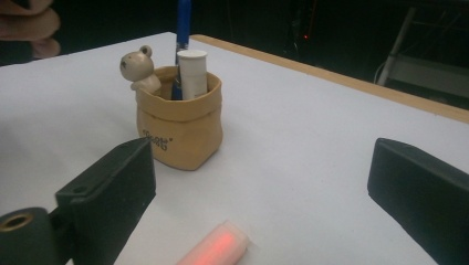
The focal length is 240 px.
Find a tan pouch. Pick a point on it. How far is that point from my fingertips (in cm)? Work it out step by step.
Where the fingertips would meet: at (253, 150), depth ≈ 11.2 cm
Tan pouch: at (179, 124), depth ≈ 20.0 cm
Ahead = object depth - fingertip depth = 20.0 - 11.2 = 8.8 cm
Right of the fingertips ≈ -5.4 cm
Down from the fingertips ≈ -1.6 cm
Straight-line distance = √(ahead² + right² + down²) = √(8.8² + (-5.4)² + (-1.6)²) = 10.4 cm
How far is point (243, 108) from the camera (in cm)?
33.3
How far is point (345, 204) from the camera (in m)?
0.208
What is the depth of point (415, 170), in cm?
7.2
